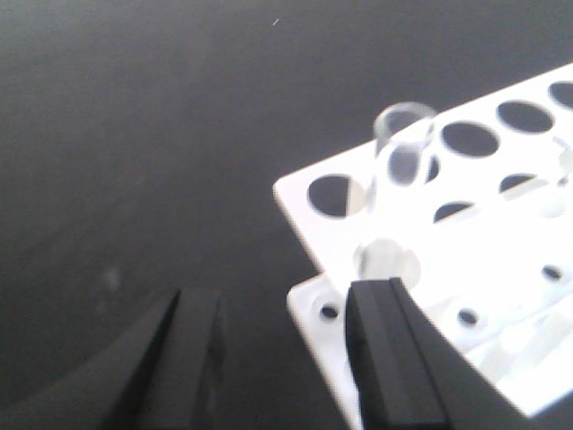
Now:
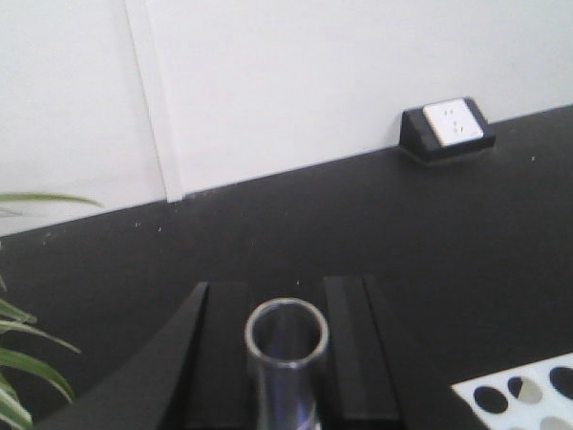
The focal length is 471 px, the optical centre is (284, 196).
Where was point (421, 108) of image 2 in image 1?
out of view
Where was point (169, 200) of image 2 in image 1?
out of view
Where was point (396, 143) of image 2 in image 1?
out of view
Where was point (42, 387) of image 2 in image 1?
out of view
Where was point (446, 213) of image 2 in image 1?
out of view
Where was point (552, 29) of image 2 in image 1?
out of view
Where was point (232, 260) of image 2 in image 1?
[189, 16]
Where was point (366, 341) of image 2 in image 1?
on the gripper
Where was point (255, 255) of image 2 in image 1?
[220, 10]
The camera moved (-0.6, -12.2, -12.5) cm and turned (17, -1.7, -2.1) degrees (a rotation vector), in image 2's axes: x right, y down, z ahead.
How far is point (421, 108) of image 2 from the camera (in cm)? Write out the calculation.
Match in image 1: out of view, so can't triangulate
Depth by eye ≈ 86.8 cm
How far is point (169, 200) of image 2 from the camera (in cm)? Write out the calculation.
Match in image 1: out of view, so can't triangulate
Depth by eye ≈ 76.8 cm
